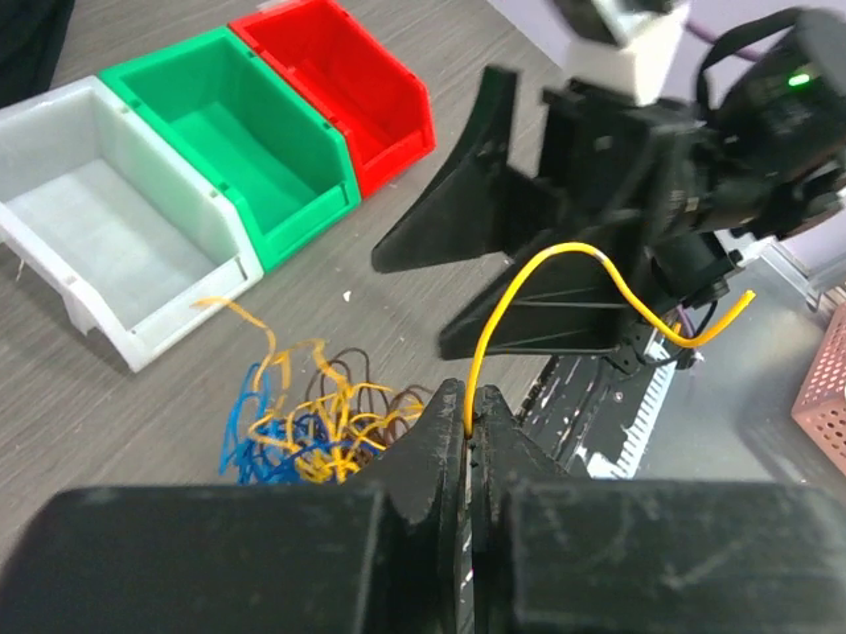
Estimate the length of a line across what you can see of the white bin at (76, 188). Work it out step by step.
Real size ≈ 12.7 cm
Edges: (33, 267), (157, 135)
Size in the image = √((157 - 33)² + (267 - 135)²) = 181 px
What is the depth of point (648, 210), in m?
0.220
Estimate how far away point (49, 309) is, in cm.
40.8
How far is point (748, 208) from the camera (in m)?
0.299
